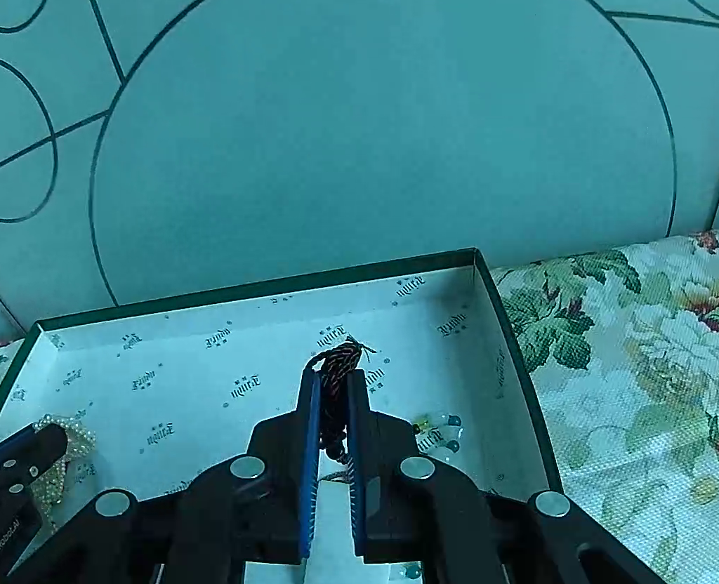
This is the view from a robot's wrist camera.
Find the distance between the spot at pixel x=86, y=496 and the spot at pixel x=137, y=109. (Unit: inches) 9.6in
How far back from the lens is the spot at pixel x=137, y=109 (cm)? 23.3cm
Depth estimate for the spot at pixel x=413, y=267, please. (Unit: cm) 25.1cm
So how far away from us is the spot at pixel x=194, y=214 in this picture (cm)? 29.0cm
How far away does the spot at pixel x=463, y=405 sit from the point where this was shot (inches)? 8.3in
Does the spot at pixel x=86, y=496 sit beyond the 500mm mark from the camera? No
